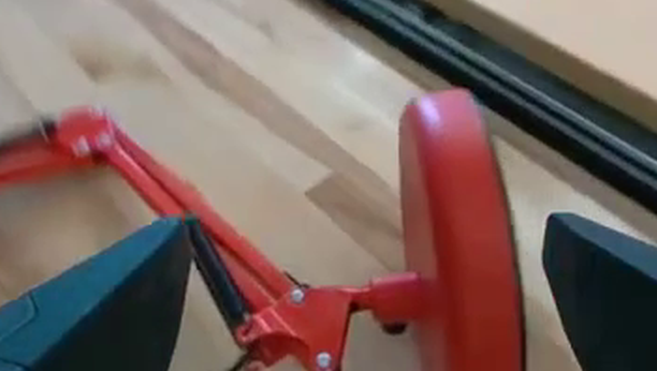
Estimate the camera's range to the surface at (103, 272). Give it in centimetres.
8.1cm
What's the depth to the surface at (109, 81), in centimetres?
43.9cm
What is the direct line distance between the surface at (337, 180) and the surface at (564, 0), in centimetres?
26.9cm
